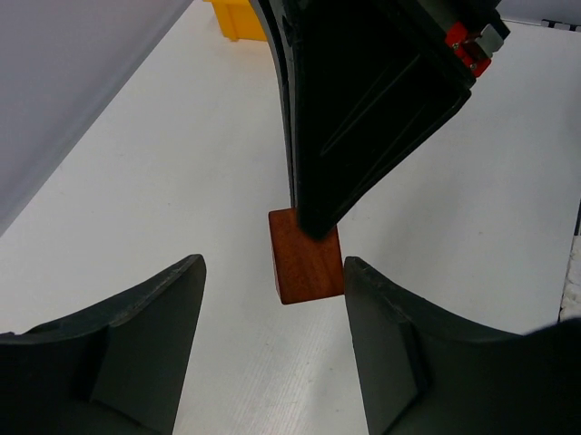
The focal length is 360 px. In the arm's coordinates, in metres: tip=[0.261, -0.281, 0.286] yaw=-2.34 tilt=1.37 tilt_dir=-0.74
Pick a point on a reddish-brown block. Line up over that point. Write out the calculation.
Reddish-brown block: pixel (307, 263)
Where the gripper would land: (276, 268)
Offset right in the image ~ 0.013 m
Offset up in the image ~ 0.003 m
Image right, in the arm's axes = (cos(yaw), sin(yaw)) = (cos(-2.34), sin(-2.34)) = (-0.696, -0.718)
Image up, in the arm's axes = (-sin(yaw), cos(yaw)) = (0.718, -0.696)
Move = offset right * image right + offset up * image up = 0.013 * (-0.696, -0.718) + 0.003 * (0.718, -0.696) = (-0.007, -0.011) m
New position = tip + move = (0.261, -0.281) + (-0.007, -0.011) = (0.254, -0.292) m
Length of the move = sqrt((-0.007)**2 + (-0.011)**2) = 0.013 m
Lined up already (within 0.02 m)? 0.013 < 0.02, so yes
